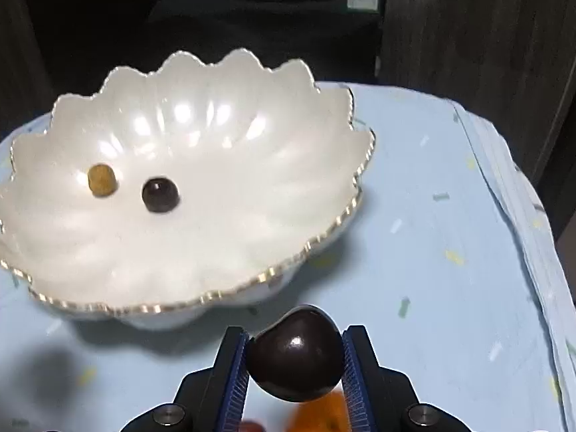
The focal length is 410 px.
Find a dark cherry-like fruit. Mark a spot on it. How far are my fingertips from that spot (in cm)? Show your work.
Where the fingertips would meet: at (298, 340), depth ≈ 12.9 cm
Dark cherry-like fruit: at (297, 358), depth ≈ 10.8 cm
Forward = object depth - fingertip depth = 10.8 - 12.9 = -2.1 cm
Right of the fingertips ≈ -0.1 cm
Down from the fingertips ≈ -0.1 cm
Total distance = √(forward² + right² + down²) = √((-2.1)² + (-0.1)² + (-0.1)²) = 2.1 cm
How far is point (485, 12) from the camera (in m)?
0.47
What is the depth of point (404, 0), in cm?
48.7
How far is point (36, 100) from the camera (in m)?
0.65
